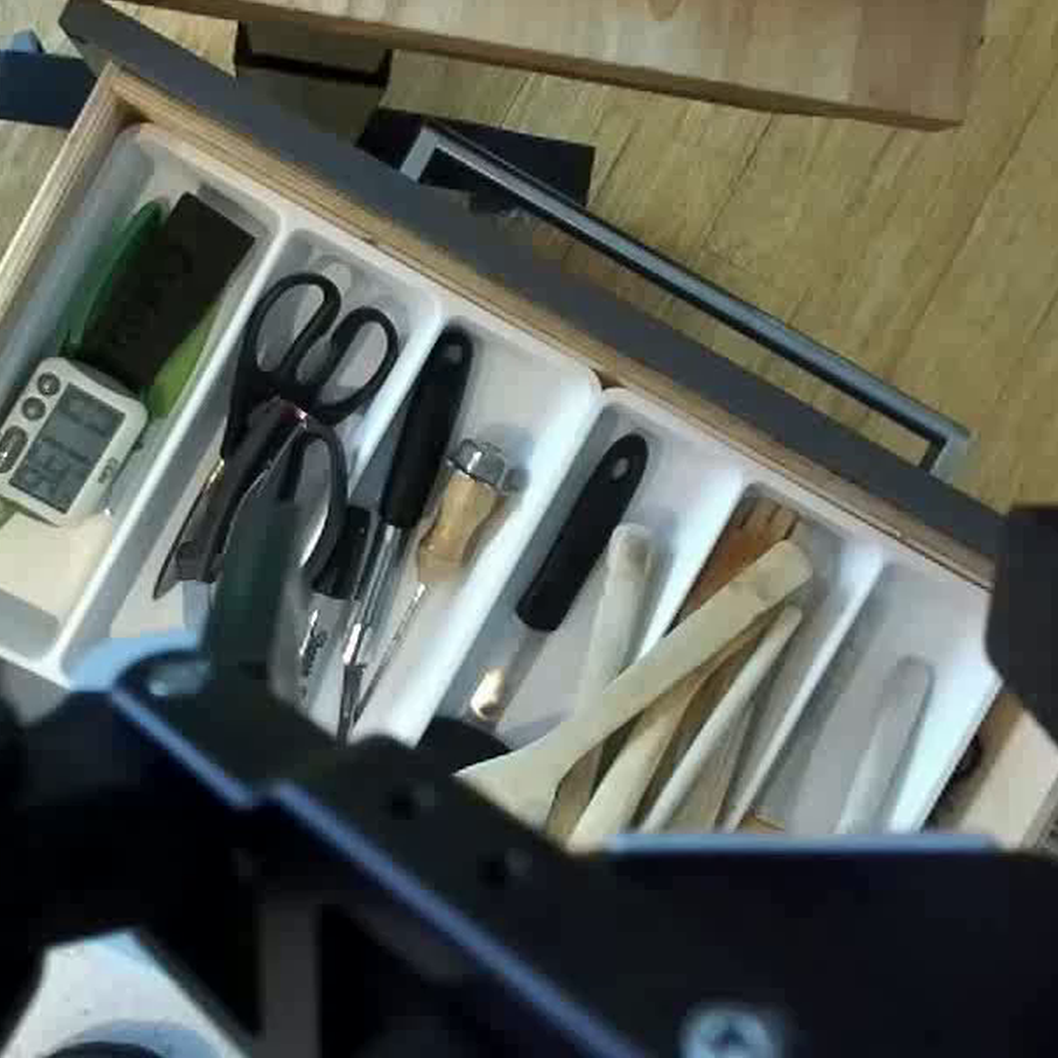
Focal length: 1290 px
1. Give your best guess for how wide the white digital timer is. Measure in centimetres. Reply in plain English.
6.3 centimetres, roughly.
